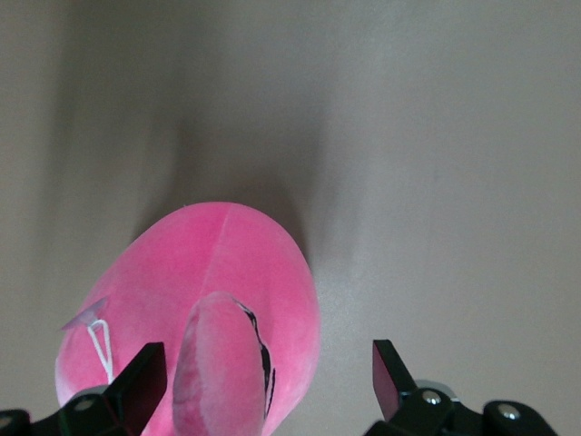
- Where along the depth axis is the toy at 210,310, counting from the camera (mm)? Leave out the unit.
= 127
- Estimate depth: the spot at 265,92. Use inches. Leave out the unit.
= 11.5
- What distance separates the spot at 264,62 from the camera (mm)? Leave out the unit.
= 292
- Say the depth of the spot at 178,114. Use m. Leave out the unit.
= 0.293
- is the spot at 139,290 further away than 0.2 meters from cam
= No
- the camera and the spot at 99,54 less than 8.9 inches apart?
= No
